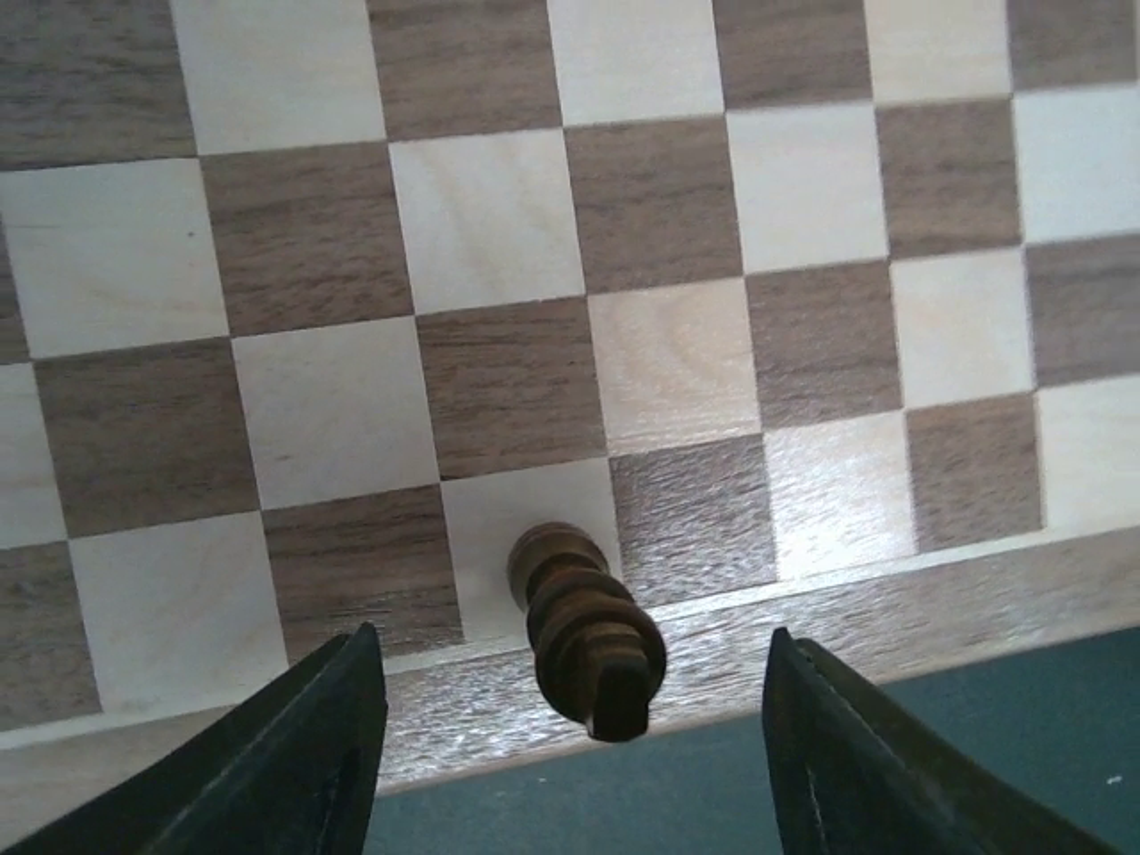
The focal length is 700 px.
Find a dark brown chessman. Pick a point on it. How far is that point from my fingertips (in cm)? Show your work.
Where the fingertips would meet: at (577, 673), depth ≈ 9.6 cm
Dark brown chessman: at (599, 649), depth ≈ 7.8 cm
Forward = object depth − fingertip depth = 7.8 − 9.6 = -1.8 cm
Right of the fingertips ≈ 0.2 cm
Down from the fingertips ≈ -0.9 cm
Distance = √(forward² + right² + down²) = √((-1.8)² + 0.2² + (-0.9)²) = 2.0 cm
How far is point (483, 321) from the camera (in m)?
0.12
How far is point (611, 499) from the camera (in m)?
0.13
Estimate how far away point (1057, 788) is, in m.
0.18
